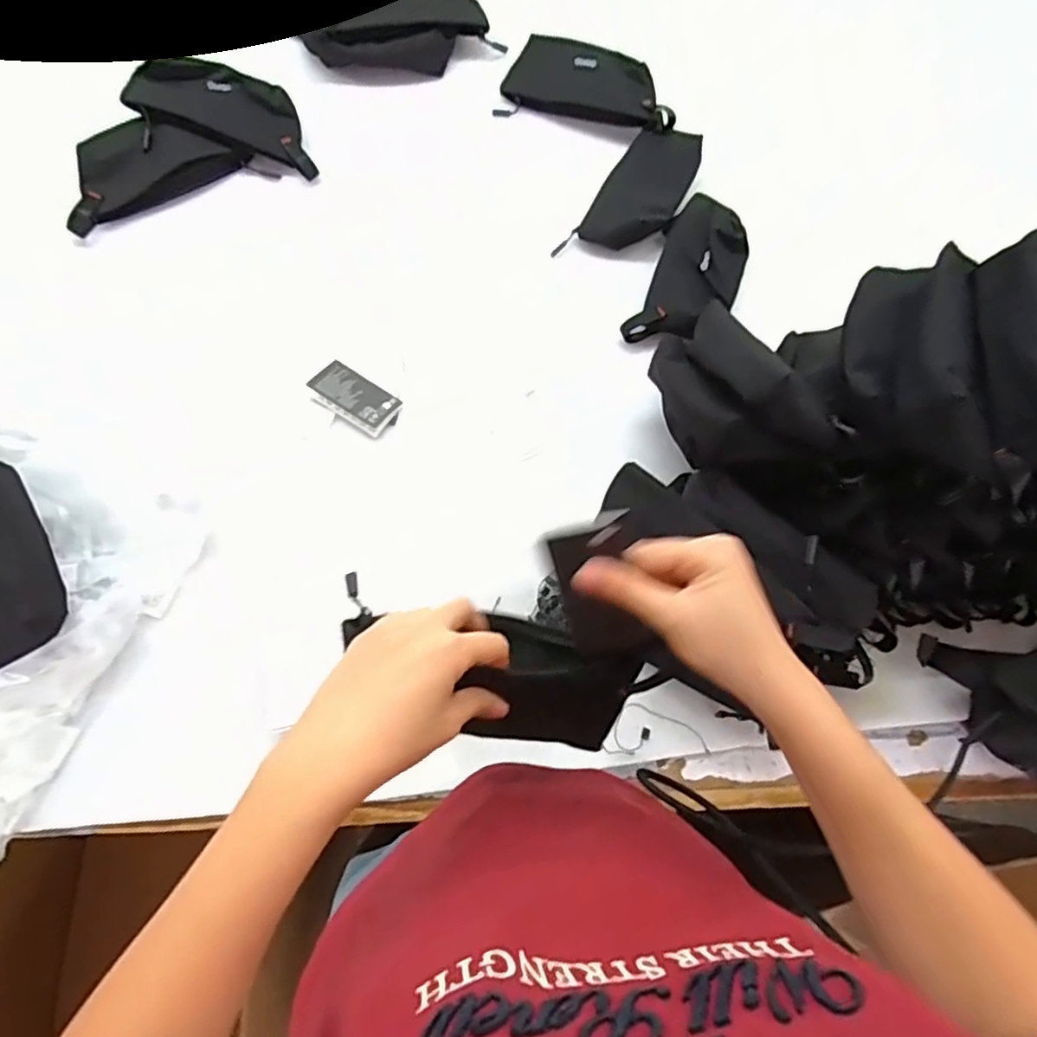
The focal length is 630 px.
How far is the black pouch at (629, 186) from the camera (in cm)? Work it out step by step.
Edges: (552, 256), (701, 136)
Actual span ≈ 22.7 cm
Apparent span = √((701 − 552)² + (256 − 136)²) = 191 px
Depth = focal length × actual span / apparent span = 630 × 22.7 / 191 = 74.9 cm
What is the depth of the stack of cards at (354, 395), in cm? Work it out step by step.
Edges: (315, 374), (393, 423)
Actual span ≈ 9.6 cm
Apparent span = √((393 − 315)² + (423 − 374)²) = 92 px
Depth = focal length × actual span / apparent span = 630 × 9.6 / 92 = 65.7 cm
